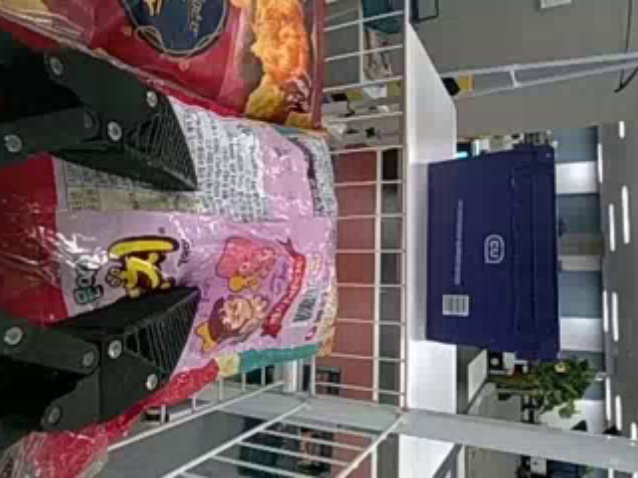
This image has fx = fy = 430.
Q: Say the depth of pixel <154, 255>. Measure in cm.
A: 17 cm
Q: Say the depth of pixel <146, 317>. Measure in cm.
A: 16 cm
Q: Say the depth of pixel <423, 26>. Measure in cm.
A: 212 cm
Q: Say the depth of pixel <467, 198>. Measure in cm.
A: 113 cm
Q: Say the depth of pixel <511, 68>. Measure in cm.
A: 141 cm
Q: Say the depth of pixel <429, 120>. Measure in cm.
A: 125 cm
